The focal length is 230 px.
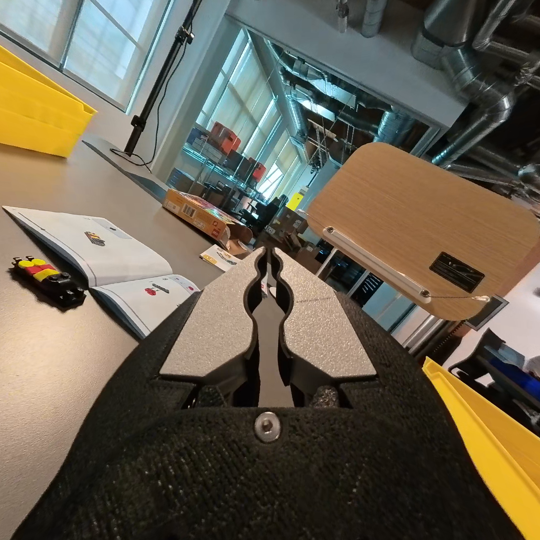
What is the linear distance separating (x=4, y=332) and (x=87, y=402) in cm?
6.6

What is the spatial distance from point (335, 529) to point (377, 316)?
4673 millimetres

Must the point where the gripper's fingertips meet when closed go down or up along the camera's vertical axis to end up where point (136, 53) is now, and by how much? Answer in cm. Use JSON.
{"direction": "up", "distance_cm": 248.9}

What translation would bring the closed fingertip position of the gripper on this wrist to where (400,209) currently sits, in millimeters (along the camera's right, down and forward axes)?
(245, -99, 272)

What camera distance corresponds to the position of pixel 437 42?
2.005 m

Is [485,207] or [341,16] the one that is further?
[341,16]

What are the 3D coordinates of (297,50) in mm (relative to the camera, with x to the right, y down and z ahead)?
(310, -2509, 2586)

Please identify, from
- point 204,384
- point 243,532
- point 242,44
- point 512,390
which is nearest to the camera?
point 243,532

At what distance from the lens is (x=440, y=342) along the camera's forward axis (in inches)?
95.15

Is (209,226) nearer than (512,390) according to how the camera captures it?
Yes

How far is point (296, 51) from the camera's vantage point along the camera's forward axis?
2595 millimetres

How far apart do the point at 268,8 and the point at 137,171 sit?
3362mm

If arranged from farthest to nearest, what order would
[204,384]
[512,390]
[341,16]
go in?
[341,16]
[512,390]
[204,384]

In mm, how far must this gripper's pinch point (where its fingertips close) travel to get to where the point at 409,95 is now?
3130

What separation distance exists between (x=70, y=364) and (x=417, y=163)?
22.44 inches

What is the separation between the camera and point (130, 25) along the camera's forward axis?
2435 millimetres

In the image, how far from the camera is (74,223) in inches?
10.19

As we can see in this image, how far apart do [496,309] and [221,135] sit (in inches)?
169.74

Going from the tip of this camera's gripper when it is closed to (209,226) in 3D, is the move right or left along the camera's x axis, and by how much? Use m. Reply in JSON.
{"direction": "left", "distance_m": 0.133}

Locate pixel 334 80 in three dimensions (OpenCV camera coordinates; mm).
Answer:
(889, -2594, 3107)

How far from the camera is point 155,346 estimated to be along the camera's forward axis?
7.3cm

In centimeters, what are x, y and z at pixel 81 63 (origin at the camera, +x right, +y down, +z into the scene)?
(-189.7, -207.5, 227.6)

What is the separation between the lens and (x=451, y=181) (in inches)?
16.31

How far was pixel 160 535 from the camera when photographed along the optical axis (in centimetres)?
3.7

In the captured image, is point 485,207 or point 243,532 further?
point 485,207

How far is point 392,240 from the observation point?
0.416 m

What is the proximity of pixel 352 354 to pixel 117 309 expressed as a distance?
0.199 meters
